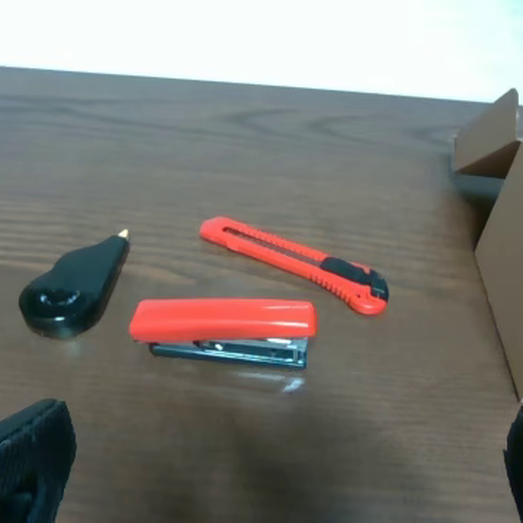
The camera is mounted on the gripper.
If the gripper were lined up over the red box cutter at column 350, row 281 but meant to reach the red stapler at column 218, row 329, which way should it shift in the image, left or right?
a) right
b) left
Answer:
b)
Split the photo with one vertical cut so the red box cutter at column 350, row 281 and the red stapler at column 218, row 329 land in different parts: is the red box cutter at column 350, row 281 in the left or right part?
a) left
b) right
Answer:
b)
